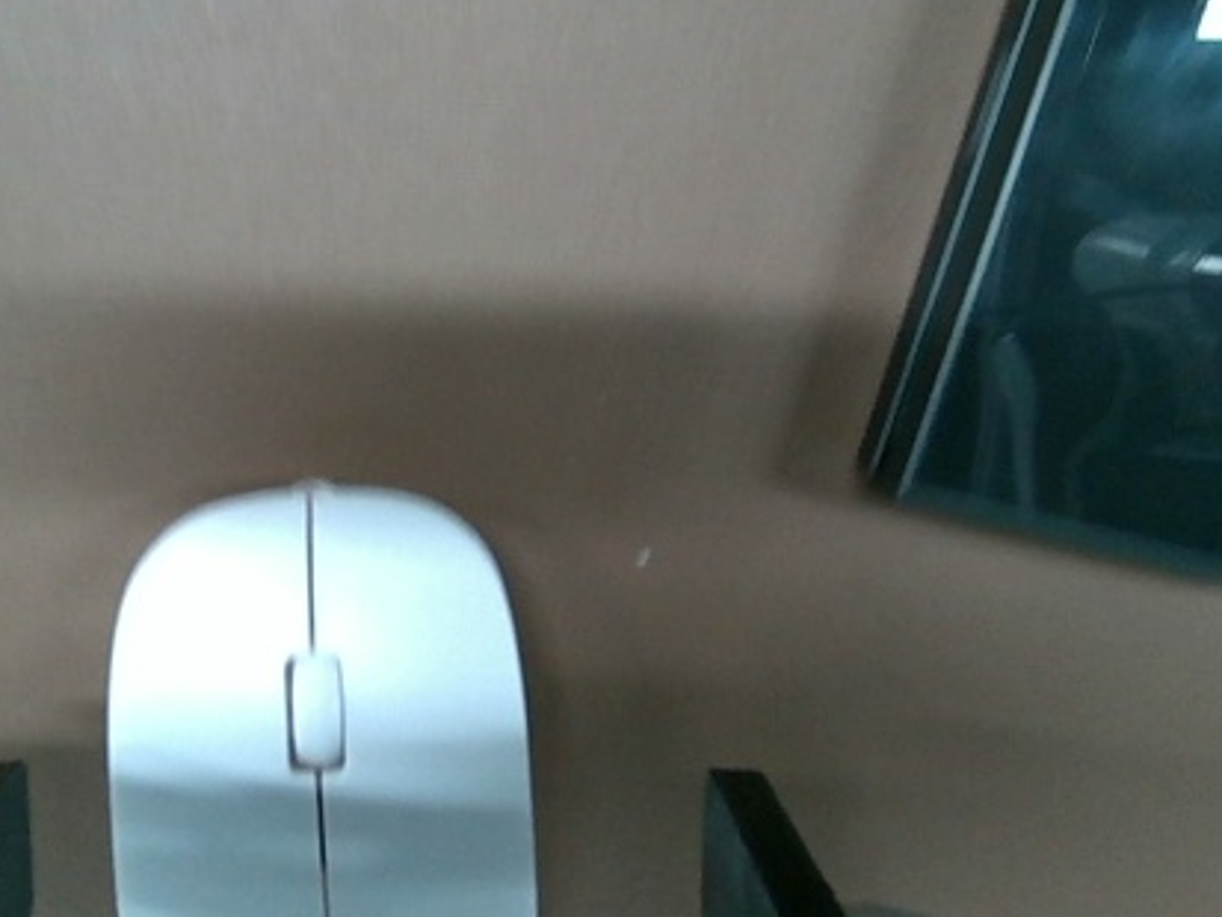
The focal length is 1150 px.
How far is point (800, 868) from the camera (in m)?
0.120
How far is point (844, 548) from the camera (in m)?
0.175
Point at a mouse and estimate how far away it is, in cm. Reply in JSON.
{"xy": [323, 838], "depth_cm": 15.8}
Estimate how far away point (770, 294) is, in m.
0.167
